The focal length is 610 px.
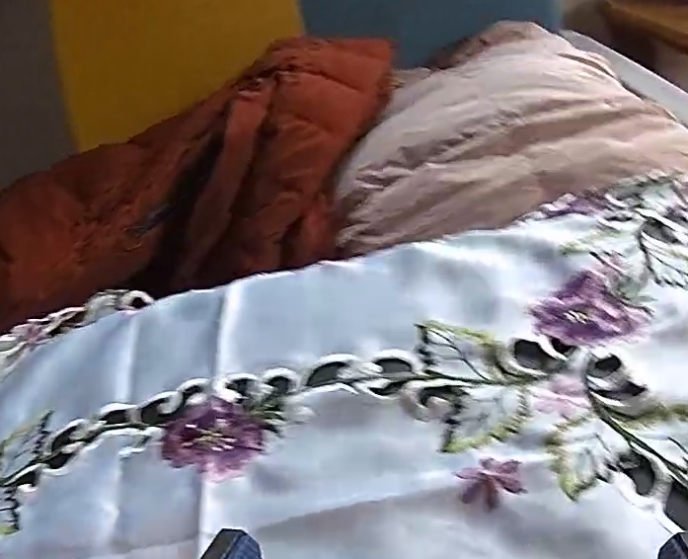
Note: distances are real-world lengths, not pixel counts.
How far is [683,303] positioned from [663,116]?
284 mm

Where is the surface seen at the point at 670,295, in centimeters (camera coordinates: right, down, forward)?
(18.1, 0.5, 30.5)

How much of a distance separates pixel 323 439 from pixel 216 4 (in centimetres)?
72.2

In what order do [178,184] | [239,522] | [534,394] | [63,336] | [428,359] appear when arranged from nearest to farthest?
[239,522], [534,394], [428,359], [63,336], [178,184]

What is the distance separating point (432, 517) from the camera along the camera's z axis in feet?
0.75

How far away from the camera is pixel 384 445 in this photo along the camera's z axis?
267mm

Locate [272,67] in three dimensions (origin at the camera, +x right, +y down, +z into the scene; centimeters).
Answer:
(-8.7, -24.2, 66.5)

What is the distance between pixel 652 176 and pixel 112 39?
756 millimetres

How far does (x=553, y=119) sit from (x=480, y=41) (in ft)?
1.10

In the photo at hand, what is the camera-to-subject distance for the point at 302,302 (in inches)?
14.86

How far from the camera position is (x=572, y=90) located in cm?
52.4

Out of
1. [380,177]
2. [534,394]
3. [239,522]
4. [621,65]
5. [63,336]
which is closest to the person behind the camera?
[239,522]

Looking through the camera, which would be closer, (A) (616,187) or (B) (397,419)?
(B) (397,419)

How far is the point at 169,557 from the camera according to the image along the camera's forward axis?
0.786 feet

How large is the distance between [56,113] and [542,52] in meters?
0.70

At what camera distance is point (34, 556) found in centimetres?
25.2

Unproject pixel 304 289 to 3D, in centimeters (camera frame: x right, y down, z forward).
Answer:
(-2.5, 0.6, 39.0)

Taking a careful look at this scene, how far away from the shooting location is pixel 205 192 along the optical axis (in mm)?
600

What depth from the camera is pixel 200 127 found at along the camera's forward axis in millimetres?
673

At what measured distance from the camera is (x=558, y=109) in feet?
1.66

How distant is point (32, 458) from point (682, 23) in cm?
100.6

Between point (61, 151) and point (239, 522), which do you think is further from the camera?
point (61, 151)

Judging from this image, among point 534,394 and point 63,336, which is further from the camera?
point 63,336
